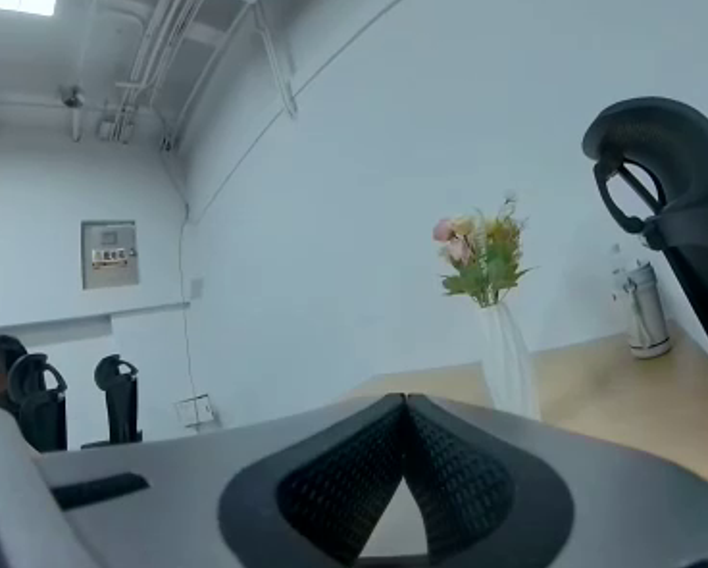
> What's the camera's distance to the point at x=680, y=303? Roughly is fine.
~0.41 m
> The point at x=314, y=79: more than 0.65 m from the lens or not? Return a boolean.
true
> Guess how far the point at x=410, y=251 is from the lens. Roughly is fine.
~0.96 m
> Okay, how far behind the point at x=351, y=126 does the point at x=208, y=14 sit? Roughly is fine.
~0.46 m
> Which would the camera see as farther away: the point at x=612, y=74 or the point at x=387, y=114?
the point at x=387, y=114
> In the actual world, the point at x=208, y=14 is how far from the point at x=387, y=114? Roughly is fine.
~1.87 m
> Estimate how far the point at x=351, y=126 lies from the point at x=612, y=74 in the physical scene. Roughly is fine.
~0.93 m
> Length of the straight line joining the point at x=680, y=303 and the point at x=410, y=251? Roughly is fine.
~0.79 m
